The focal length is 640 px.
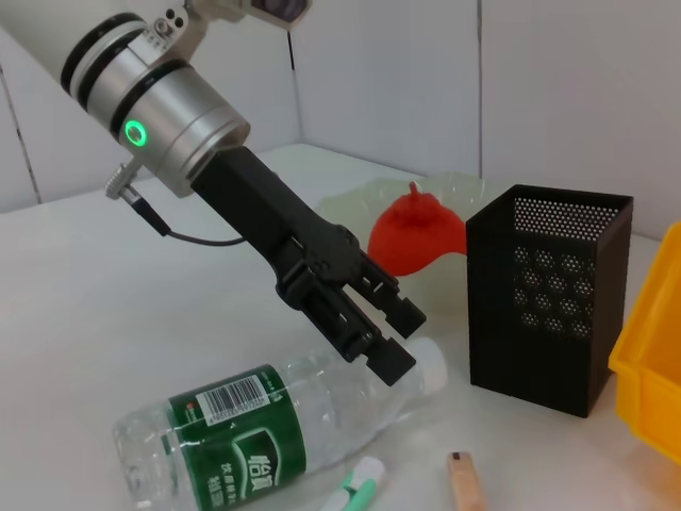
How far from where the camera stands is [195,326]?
0.509 meters

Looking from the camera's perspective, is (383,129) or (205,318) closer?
(205,318)

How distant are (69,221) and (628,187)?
24.27 inches

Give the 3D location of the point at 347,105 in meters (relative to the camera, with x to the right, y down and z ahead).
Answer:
(0.000, -0.215, 0.918)

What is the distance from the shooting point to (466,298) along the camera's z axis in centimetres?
47.0

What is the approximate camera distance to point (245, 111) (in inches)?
38.77

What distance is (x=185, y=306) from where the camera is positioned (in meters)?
0.544

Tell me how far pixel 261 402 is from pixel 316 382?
0.034 meters

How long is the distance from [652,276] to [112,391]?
1.109 feet

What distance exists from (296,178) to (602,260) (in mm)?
581

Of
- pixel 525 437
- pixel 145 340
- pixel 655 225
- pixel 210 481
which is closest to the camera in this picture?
pixel 210 481

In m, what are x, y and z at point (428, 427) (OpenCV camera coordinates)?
(0.046, 0.098, 0.372)

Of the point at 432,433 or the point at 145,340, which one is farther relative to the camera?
the point at 145,340

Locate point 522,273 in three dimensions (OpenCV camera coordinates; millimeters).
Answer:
(96, 9, 353)

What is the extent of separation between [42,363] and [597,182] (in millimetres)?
502

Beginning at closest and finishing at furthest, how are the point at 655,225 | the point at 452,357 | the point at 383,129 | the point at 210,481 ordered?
the point at 210,481 < the point at 452,357 < the point at 655,225 < the point at 383,129

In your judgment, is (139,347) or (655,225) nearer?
(139,347)

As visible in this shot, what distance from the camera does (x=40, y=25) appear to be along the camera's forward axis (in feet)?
1.010

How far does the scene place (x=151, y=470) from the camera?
297mm

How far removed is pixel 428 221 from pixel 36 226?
50.1 centimetres

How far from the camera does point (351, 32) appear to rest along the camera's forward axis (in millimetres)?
855

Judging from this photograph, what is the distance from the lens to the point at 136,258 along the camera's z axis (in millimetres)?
654

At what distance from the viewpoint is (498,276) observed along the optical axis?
363mm
